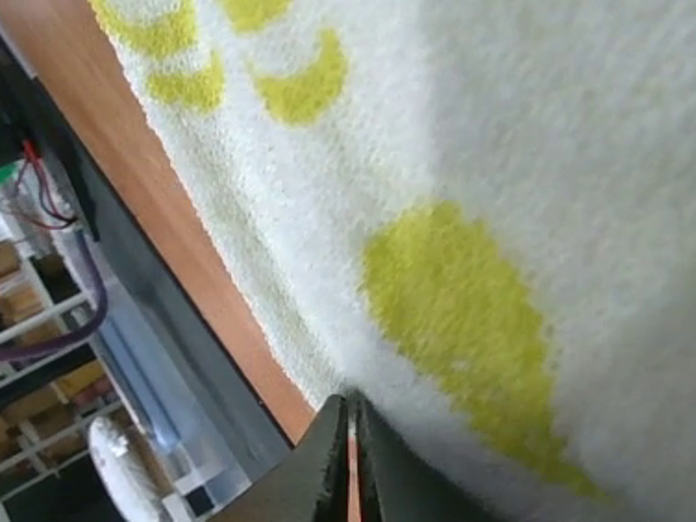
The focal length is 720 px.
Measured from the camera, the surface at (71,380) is 509.3 centimeters away.
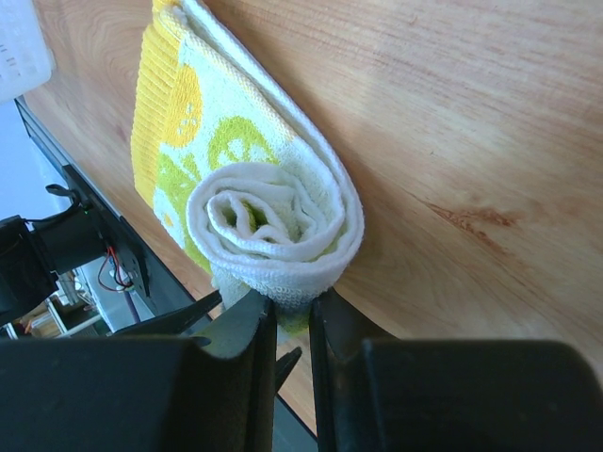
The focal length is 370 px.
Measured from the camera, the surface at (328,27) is 10.5 centimeters away.
